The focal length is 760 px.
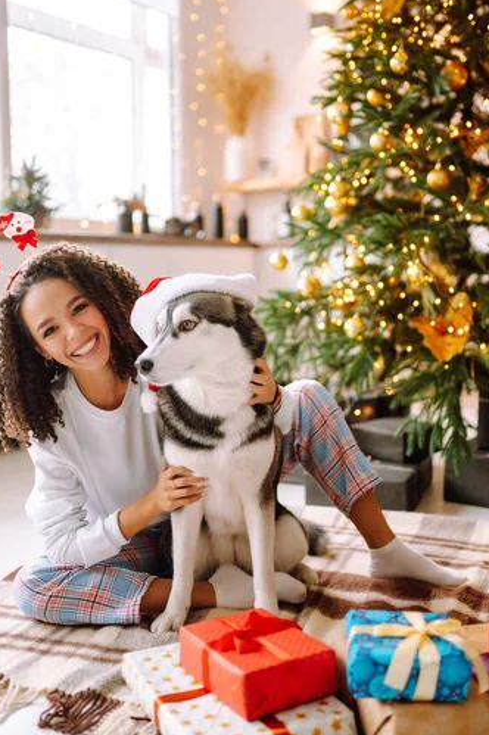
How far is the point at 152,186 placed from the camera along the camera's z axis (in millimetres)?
5020

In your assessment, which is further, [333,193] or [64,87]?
[64,87]

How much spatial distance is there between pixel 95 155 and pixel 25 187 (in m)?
1.02

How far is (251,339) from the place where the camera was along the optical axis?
4.52ft

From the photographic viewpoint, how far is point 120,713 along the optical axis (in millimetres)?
1264

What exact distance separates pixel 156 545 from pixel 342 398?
125cm

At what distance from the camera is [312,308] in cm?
280

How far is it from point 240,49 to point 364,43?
300 centimetres

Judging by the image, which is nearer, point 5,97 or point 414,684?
point 414,684

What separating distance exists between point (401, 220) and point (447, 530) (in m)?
0.99

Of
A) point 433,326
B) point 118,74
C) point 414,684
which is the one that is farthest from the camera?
point 118,74

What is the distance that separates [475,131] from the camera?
2.47m

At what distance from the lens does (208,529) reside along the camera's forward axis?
1.59 m

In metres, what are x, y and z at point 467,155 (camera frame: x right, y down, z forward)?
(0.74, -0.70, 2.48)

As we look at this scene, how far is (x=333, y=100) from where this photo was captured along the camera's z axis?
2617 millimetres

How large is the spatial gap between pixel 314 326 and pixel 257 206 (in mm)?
2761

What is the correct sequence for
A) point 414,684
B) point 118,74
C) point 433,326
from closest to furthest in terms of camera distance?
point 414,684 < point 433,326 < point 118,74

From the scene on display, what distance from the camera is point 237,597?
1620mm

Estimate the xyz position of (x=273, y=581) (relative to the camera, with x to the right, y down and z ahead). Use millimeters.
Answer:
(56, 420, 1497)

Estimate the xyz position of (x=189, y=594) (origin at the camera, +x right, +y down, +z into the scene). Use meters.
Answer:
(-0.11, 0.46, 1.55)

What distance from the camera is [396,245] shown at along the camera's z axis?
97.5 inches

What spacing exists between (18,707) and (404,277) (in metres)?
1.95
